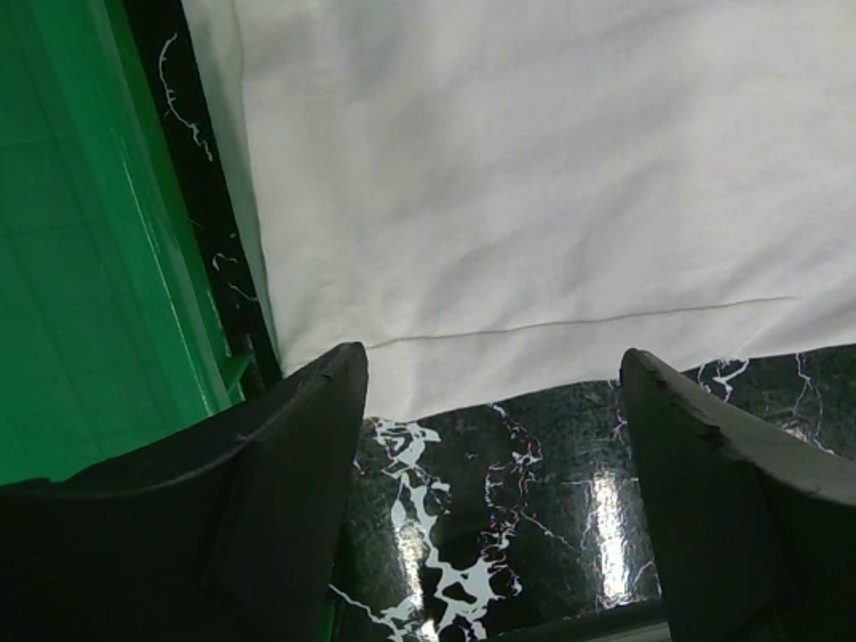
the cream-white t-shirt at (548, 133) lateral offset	18 millimeters right.
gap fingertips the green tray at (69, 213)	160 millimeters.
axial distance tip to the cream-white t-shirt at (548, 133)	101 millimeters.
